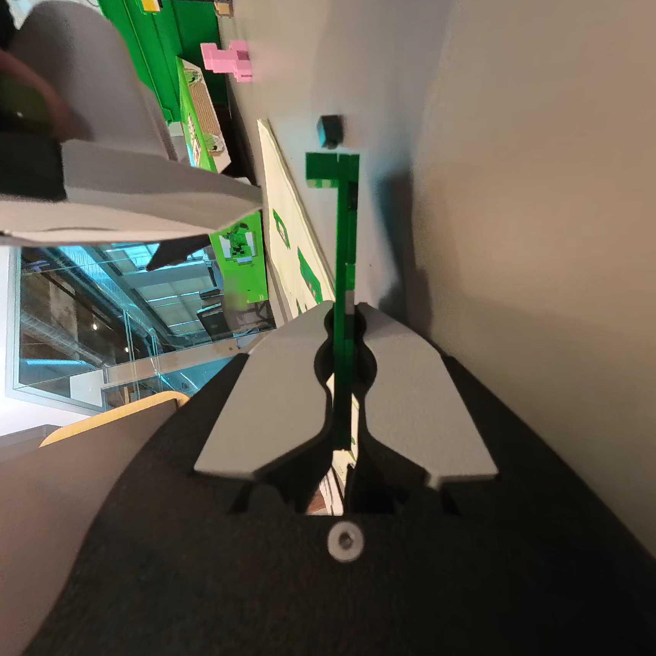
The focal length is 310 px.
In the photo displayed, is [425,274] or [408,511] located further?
[425,274]

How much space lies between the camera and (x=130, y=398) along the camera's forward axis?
3.94m

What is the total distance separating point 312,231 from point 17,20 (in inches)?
200.77

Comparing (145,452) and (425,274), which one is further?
(425,274)

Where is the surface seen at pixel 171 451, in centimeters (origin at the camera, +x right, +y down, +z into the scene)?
(-3.4, 2.7, 6.9)

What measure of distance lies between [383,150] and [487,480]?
0.335 feet

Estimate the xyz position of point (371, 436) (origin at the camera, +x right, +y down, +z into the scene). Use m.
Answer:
(0.010, 0.025, 0.071)

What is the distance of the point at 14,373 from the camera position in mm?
2403

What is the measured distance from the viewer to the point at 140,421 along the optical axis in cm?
43.1

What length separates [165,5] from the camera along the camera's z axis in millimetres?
378

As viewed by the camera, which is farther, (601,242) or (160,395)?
(160,395)

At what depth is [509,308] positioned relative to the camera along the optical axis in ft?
0.23

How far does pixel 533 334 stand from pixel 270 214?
333 millimetres

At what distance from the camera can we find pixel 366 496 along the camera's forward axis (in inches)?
4.85

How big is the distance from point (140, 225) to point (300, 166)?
0.14 meters

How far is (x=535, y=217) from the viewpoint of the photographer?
0.191ft

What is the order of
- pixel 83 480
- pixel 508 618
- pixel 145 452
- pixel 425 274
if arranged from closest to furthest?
1. pixel 508 618
2. pixel 145 452
3. pixel 425 274
4. pixel 83 480

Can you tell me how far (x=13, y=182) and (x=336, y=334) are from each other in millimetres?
87

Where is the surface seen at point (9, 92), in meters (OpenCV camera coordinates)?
(-0.078, -0.058, 0.080)

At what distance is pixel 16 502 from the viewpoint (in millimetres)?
425

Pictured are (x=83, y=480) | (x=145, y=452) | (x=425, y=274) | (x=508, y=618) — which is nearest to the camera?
(x=508, y=618)

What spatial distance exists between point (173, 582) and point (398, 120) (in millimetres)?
119

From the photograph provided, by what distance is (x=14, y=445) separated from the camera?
293.3cm
